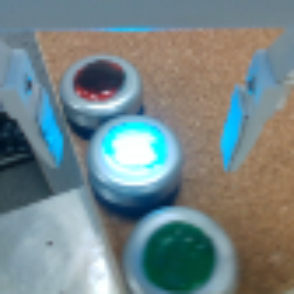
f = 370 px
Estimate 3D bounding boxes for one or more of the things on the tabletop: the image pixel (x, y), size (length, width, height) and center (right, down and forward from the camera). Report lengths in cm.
glowing blue push button: [134, 162]; [6.4, 6.1, 4.4]; [-0.9, 1.5, 26.8] cm

